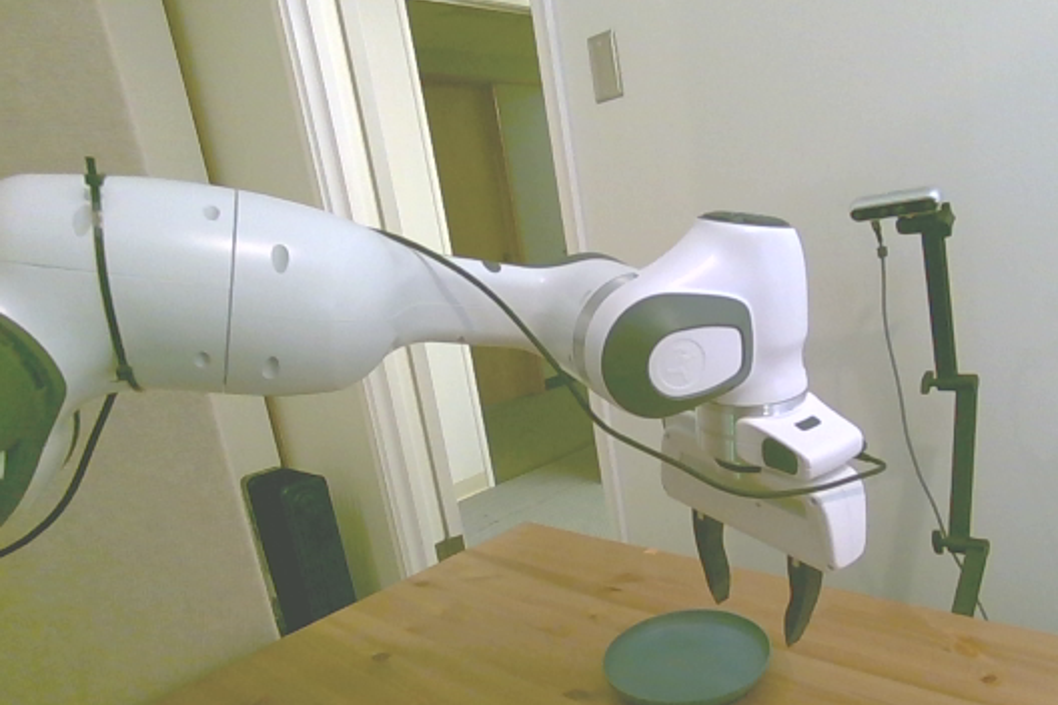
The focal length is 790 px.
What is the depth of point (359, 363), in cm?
43.1
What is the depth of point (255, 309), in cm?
38.0
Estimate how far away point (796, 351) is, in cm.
56.6
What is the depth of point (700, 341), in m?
0.506
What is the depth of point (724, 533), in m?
0.697
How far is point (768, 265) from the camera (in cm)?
52.9
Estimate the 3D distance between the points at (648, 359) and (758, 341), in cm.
9.2
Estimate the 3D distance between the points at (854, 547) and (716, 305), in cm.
20.8
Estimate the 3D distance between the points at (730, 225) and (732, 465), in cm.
18.4
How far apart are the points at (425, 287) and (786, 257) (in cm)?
24.3
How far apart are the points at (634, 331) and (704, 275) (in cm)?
6.5
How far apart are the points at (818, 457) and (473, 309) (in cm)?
26.2
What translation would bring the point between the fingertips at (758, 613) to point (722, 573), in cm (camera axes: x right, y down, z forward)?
-3.0, -3.2, 1.7
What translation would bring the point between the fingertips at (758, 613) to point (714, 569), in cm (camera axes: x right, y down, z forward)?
-3.8, -3.7, 1.2
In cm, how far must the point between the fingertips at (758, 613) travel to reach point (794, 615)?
5.9
